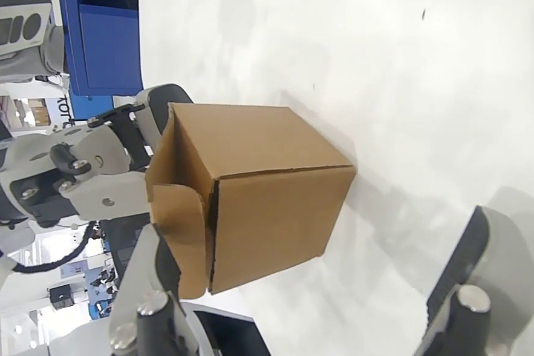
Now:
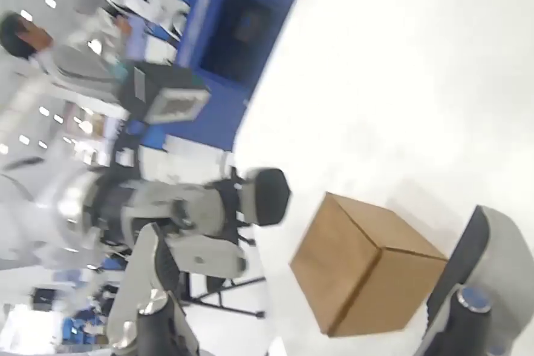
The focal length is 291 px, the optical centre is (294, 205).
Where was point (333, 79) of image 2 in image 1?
out of view
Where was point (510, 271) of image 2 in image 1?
on the gripper
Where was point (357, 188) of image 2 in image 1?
[242, 78]
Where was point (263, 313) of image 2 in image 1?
hidden
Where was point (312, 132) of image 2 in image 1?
[192, 29]
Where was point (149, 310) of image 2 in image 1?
on the gripper
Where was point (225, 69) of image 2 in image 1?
out of view
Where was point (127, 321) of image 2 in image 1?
on the gripper
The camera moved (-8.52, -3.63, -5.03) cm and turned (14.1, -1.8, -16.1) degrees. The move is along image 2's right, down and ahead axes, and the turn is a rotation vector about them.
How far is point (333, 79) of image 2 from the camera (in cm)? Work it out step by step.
In image 1: out of view, so can't triangulate
Depth: about 40.8 cm
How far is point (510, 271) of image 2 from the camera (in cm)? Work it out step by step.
In image 1: it moves with the camera, so can't triangulate
Depth: about 7.4 cm
